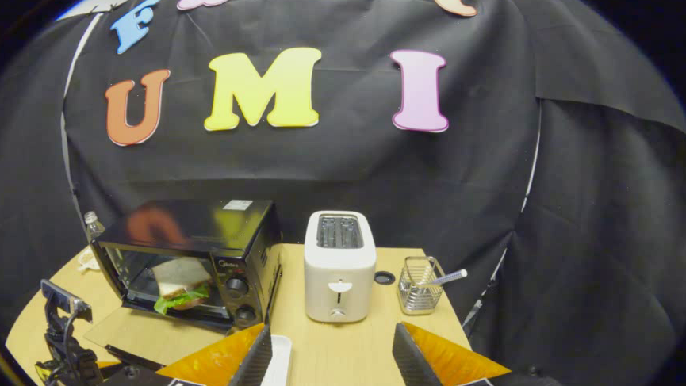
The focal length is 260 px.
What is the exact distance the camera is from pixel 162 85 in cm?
62.9

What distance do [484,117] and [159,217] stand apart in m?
0.918

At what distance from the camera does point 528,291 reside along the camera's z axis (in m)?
0.625

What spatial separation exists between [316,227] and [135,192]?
2.538ft

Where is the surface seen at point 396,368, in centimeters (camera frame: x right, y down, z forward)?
(9.3, 30.4, 30.1)

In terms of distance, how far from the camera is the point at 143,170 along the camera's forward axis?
0.705 meters

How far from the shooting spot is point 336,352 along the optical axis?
332 mm

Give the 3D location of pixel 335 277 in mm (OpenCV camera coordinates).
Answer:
(-10, 146, 366)

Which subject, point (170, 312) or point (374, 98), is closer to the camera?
point (170, 312)

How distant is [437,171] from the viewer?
2.425 ft

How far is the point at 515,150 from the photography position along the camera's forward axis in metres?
0.705

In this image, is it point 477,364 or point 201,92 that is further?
point 201,92

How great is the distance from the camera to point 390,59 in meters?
0.652

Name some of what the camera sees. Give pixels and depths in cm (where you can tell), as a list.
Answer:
- oven [194, 260]
- sandwich [180, 288]: 36.0 cm

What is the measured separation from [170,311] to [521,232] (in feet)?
3.427

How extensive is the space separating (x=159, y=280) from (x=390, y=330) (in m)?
0.448

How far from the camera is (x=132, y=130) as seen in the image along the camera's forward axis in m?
0.659
